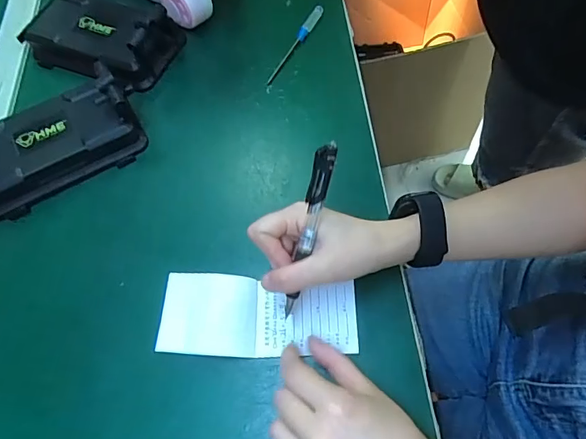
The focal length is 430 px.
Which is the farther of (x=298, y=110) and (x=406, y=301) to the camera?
(x=298, y=110)

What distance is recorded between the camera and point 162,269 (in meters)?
0.41

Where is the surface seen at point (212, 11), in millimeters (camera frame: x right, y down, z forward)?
(-97, -251, 528)

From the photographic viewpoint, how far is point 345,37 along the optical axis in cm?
51.4

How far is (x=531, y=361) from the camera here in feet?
1.40

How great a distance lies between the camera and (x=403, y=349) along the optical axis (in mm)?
357

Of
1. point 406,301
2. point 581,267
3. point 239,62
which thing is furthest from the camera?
point 239,62

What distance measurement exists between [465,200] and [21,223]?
1.401 ft

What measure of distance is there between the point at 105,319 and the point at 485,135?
1.724ft

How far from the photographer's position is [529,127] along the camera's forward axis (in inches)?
20.19

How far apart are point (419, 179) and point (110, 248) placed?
96.2cm

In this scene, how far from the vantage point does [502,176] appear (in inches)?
24.64

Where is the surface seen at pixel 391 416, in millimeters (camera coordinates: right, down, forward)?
(68, 136, 295)

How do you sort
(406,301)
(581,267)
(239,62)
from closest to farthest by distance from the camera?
1. (406,301)
2. (581,267)
3. (239,62)

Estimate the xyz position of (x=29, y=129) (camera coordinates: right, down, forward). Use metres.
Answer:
(-0.267, -0.091, 0.452)

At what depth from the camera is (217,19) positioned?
0.53m

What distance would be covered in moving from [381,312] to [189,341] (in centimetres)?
16.5

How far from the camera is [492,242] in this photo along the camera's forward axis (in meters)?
0.38

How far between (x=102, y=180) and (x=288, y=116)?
20.5cm

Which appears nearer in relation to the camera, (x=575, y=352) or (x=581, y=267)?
(x=575, y=352)

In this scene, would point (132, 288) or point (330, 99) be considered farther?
point (330, 99)

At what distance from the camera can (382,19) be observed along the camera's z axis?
124.8 cm

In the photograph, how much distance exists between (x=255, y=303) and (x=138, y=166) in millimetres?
202
